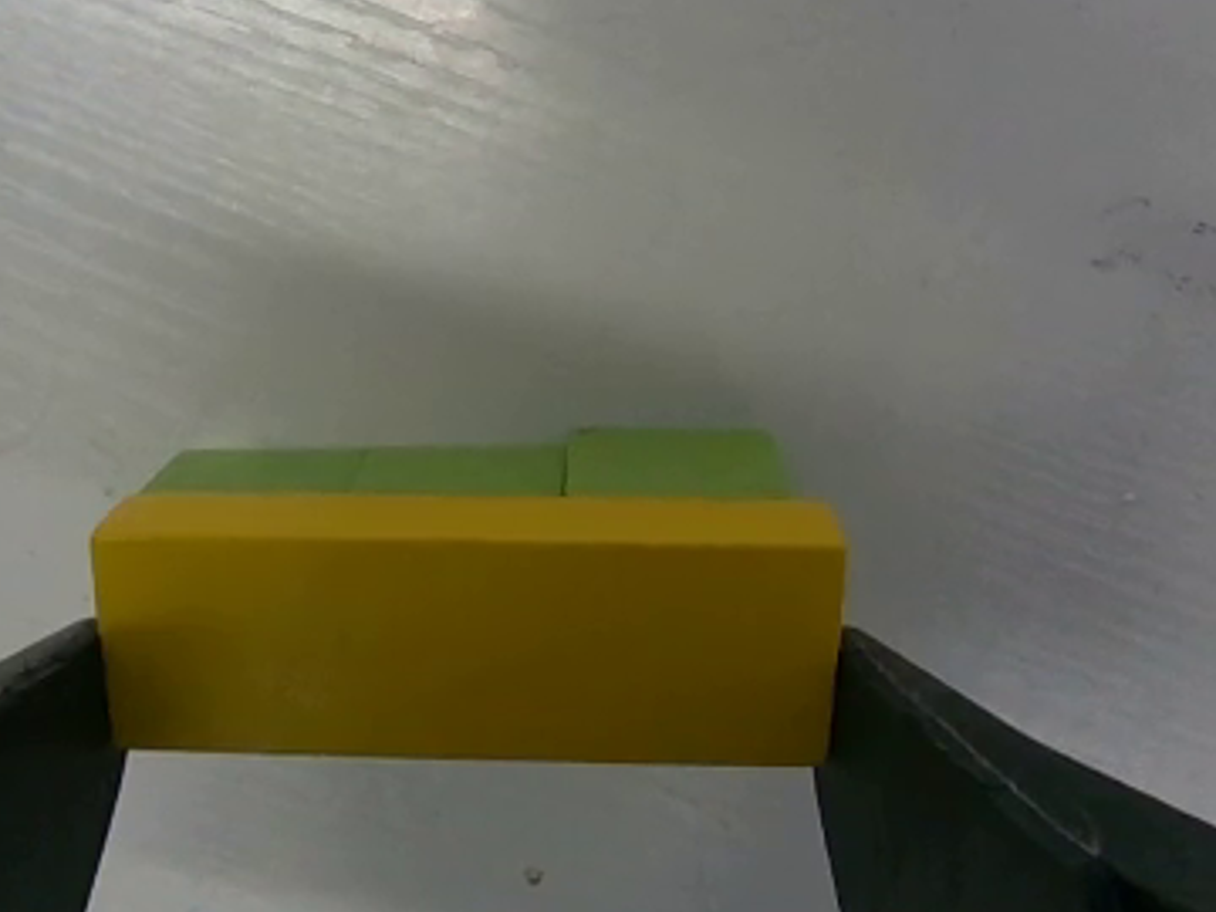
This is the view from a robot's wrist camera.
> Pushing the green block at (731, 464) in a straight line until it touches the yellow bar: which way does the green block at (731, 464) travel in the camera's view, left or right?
left
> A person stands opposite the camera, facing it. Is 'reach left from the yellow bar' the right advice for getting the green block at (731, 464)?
yes
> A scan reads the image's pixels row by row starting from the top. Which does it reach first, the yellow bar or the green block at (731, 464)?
the green block
